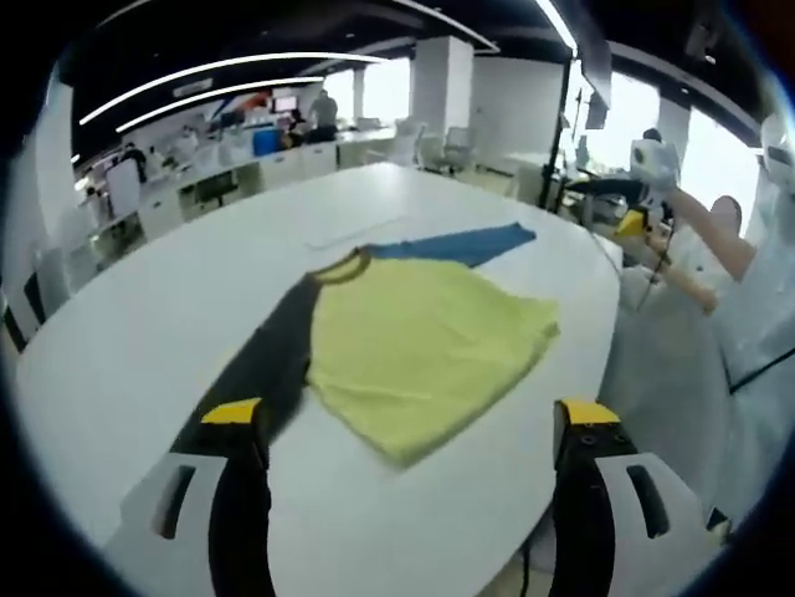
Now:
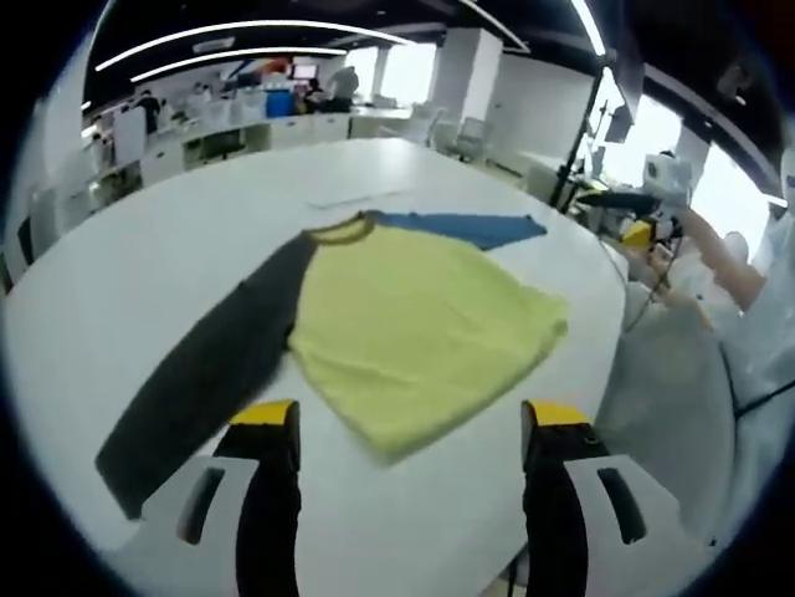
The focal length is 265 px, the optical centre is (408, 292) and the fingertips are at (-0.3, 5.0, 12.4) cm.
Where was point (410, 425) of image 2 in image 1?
[417, 436]
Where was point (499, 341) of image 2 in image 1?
[492, 353]
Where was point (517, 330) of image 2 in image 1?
[507, 340]
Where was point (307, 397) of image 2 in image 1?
[327, 422]
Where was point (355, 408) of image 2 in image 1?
[370, 426]
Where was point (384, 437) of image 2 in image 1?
[395, 448]
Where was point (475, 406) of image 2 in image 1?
[471, 414]
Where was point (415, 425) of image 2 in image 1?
[421, 436]
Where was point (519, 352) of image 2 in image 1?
[510, 361]
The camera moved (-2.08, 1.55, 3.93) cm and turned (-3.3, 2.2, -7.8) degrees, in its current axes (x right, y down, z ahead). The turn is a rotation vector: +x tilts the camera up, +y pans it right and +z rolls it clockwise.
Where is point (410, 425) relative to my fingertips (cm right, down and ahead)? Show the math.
Same point in image 1: (417, 436)
Lens distortion: too large to triangulate
Estimated depth ≈ 20.6 cm
Right of the camera ≈ 0.2 cm
Down from the camera ≈ 11.4 cm
From the fingertips = (right, down, depth) - fingertips = (0.2, 11.4, 20.6) - (-0.3, 5.0, 12.4) = (0.5, 6.4, 8.2) cm
Is that point where the fingertips would close? no
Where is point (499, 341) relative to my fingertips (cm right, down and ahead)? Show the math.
Same point in image 1: (492, 353)
Lens distortion: small
Without the rotation = (492, 353) rotated by (3.3, -2.2, 7.8) degrees = (472, 346)
Parallax in x = 472 - 499 = -27 px
Pixels from centre = 472 - 408 = 64 px
Depth = (focal length * move right - pixels from centre * move ahead) / parallax = (265 * (-2.08) - 64 * 3.93) / (-27) = (-551.2 - 251.52) / (-27) = -802.72 / (-27) = 29.7 cm
Right of the camera ≈ 10.8 cm
Down from the camera ≈ 5.8 cm
From the fingertips = (right, down, depth) - fingertips = (10.8, 5.8, 29.7) - (-0.3, 5.0, 12.4) = (11.1, 0.8, 17.3) cm
Is that point where the fingertips would close? no
